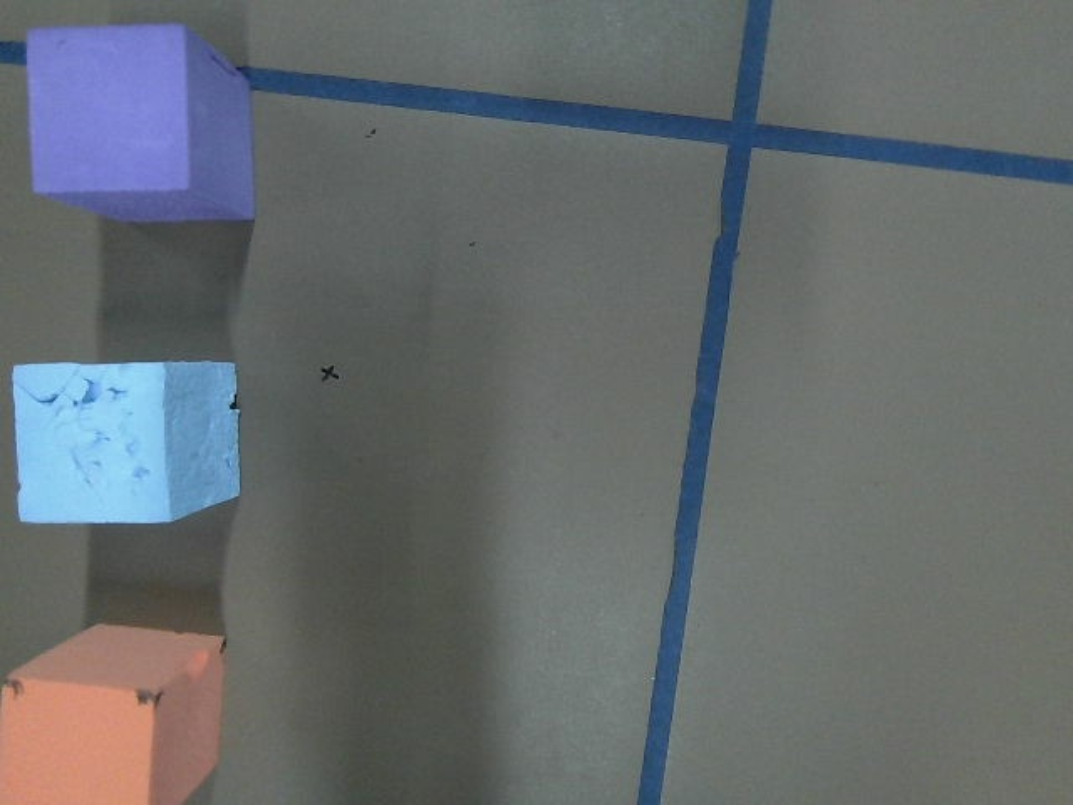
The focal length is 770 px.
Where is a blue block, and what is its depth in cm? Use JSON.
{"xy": [121, 443], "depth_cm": 28.8}
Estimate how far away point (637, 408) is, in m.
0.34
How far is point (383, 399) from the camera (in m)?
0.34
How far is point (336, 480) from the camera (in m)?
0.35
